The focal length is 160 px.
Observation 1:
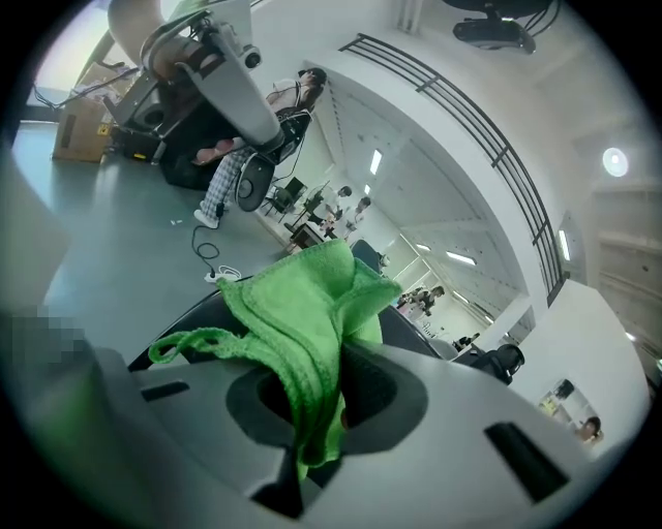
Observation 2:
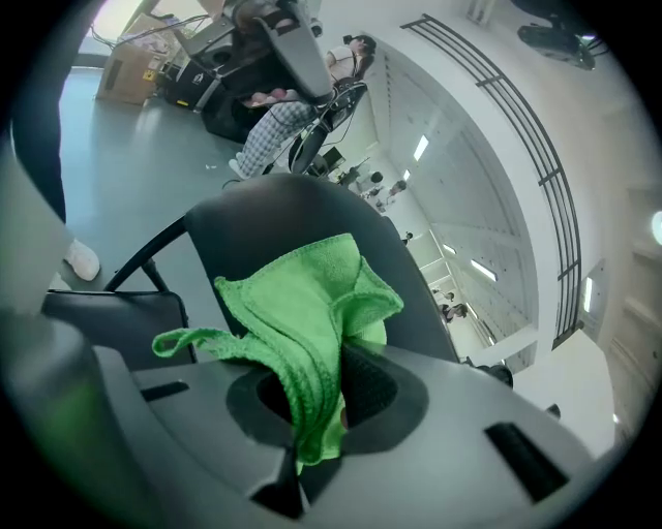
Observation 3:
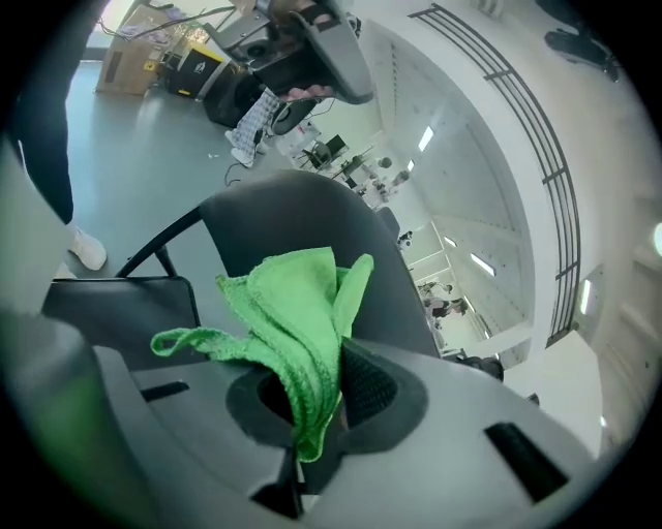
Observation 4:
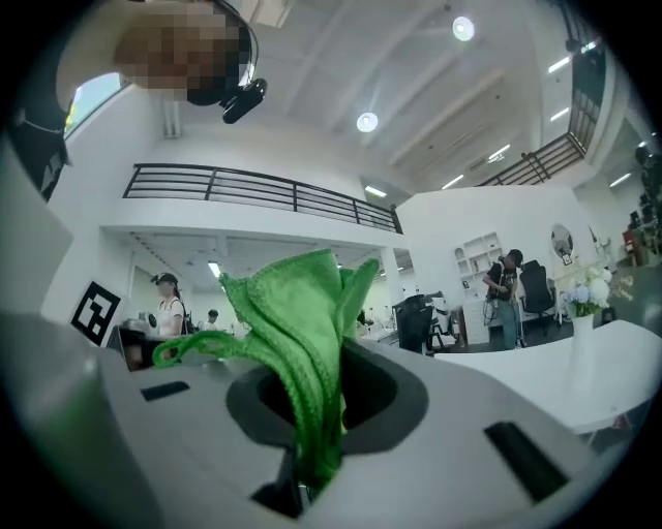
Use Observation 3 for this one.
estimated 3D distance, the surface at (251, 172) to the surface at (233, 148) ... 0.3 m
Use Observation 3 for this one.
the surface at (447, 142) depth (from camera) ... 2.0 m
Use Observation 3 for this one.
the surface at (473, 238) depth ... 3.1 m
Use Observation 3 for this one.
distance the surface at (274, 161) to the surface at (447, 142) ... 3.0 m
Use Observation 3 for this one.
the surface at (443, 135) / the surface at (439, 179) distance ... 1.5 m
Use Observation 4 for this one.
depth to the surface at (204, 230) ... 1.7 m
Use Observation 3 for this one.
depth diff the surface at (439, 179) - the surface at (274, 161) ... 1.7 m
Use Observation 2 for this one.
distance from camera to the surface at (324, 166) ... 3.3 m
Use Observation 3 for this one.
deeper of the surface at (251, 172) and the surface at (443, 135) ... The surface at (443, 135)
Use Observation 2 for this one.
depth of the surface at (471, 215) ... 2.6 m
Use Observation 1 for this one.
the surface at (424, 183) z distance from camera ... 2.6 m
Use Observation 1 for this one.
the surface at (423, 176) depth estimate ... 2.4 m
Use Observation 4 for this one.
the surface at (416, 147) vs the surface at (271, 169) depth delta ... 1.5 m
